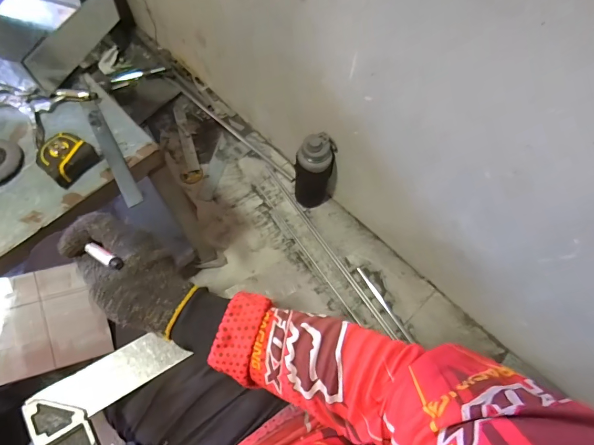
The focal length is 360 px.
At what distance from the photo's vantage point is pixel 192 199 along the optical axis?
1.132 m

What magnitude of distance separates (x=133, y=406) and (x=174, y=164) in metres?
0.905

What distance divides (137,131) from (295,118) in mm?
540

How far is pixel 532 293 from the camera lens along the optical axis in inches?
30.10

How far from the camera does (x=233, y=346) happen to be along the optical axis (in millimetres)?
340

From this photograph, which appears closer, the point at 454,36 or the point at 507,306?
the point at 454,36

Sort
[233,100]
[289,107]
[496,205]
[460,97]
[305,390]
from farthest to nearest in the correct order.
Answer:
[233,100] > [289,107] > [496,205] > [460,97] > [305,390]

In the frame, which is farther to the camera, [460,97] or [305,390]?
[460,97]

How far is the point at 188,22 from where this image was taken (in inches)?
43.01

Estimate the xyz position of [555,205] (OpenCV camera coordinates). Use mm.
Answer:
(414, -27, 601)

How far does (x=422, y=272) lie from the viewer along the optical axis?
105.4 centimetres

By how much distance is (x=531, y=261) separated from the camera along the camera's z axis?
28.22 inches

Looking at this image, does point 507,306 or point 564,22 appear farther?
point 507,306

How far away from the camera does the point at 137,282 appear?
0.332 metres

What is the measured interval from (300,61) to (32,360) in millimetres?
748

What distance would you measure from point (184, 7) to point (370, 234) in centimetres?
87.7

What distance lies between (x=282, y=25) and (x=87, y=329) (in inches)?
27.92

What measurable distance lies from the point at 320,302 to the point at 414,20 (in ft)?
2.289

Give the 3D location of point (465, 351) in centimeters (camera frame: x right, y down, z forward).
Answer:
(14.7, 11.4, 32.5)

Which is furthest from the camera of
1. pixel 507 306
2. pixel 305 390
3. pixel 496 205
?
pixel 507 306

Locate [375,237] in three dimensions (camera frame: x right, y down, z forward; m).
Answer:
(0.237, 0.045, 1.115)

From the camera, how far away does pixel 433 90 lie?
2.054 ft

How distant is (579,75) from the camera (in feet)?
1.520
